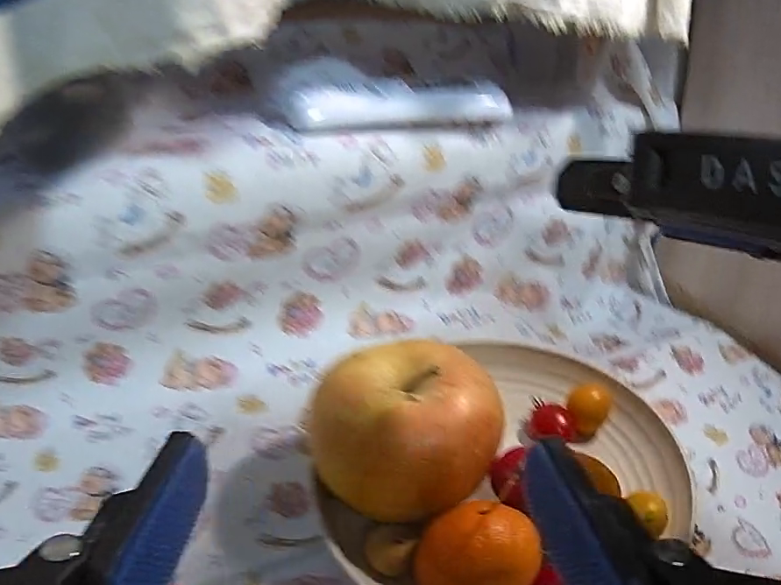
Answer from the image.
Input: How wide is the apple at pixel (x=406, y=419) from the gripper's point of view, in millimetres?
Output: My estimate is 82 millimetres.
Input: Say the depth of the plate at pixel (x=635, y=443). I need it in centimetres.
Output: 27.2 centimetres, roughly.
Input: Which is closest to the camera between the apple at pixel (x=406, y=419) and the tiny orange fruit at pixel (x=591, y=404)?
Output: The apple, by the look of it.
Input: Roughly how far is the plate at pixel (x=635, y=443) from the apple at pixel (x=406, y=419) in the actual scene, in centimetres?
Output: Estimated: 15.9 centimetres.
